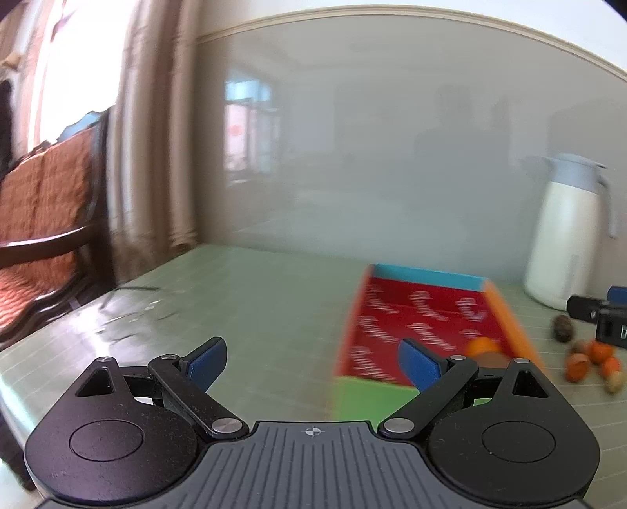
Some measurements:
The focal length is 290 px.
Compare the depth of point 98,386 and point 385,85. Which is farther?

point 385,85

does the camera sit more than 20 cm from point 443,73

yes

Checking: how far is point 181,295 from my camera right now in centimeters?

39.8 cm

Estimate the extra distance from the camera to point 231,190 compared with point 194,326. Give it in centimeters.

31.3 cm

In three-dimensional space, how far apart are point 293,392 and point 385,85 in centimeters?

54.1 cm

